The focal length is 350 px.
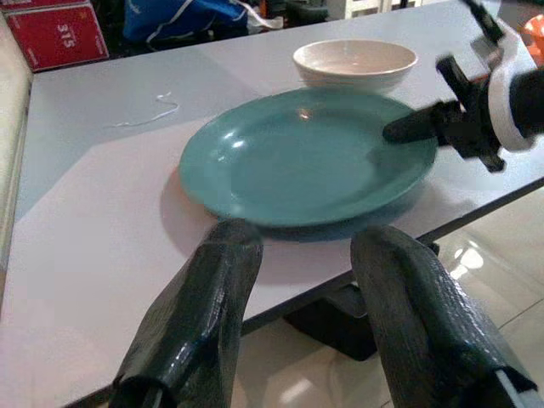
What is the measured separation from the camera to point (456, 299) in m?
0.062

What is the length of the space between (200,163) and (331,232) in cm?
14.3

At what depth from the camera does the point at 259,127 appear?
1.253ft

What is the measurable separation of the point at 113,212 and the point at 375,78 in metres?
0.301

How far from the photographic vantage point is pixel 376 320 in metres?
0.083

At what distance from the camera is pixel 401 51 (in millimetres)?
454

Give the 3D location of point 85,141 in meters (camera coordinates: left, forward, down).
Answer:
(0.230, 0.415, -0.076)

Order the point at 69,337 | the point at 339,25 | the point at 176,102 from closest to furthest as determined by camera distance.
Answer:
the point at 69,337, the point at 176,102, the point at 339,25

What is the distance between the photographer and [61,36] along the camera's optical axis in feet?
2.164

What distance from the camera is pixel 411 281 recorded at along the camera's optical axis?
0.067 metres

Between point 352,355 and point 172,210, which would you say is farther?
point 352,355

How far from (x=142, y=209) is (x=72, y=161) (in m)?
0.142

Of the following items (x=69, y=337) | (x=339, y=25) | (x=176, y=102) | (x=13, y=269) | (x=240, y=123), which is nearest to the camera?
(x=69, y=337)

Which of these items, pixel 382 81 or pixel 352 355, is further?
pixel 352 355

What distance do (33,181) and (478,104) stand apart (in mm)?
411

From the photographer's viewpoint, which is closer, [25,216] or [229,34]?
[25,216]

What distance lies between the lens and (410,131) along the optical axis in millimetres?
309

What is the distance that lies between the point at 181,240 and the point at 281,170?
116 millimetres

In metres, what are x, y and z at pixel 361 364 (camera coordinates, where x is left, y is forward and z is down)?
(-0.213, 0.849, 0.393)

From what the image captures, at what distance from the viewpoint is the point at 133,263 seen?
0.255 m

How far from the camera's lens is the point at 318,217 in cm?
26.1

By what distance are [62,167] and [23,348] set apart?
224mm

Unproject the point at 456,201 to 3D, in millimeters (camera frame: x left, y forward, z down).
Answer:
(-148, 283, -2)
